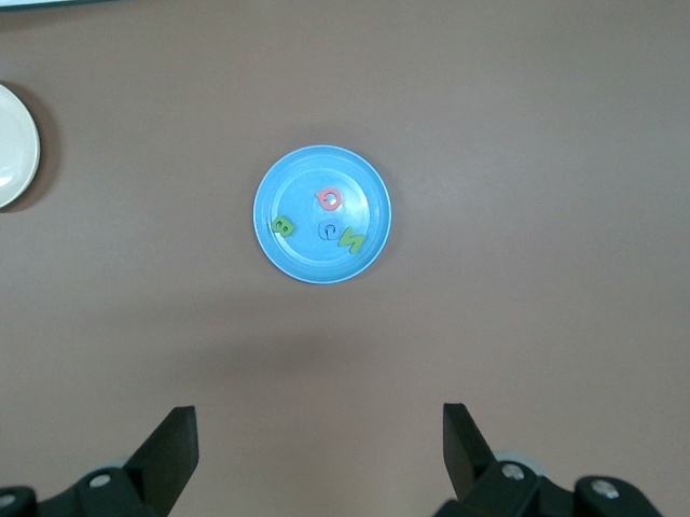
**What's the depth of point <512, 386> in this frame?**
I'd estimate 0.625 m.

**dist point <647, 323> to point <17, 39>?**
Around 1.028 m.

**please estimate depth for point <17, 39>**
I'd say 0.620 m.

**Could you estimate how far point <276, 207> is from the camera?**
0.616 m from the camera.

**Estimate how far from the lens point <352, 267> is.**
I'd estimate 0.605 m.

**If you stretched a string from point <352, 267> straight to point <512, 386>, how long would it be?**
~0.302 m

